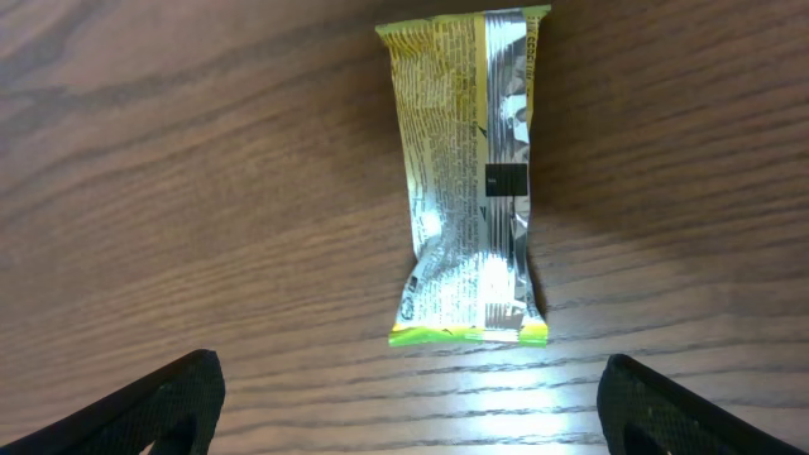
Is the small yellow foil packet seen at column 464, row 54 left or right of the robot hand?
Right.
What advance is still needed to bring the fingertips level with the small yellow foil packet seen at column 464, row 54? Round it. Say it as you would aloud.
Seven centimetres.
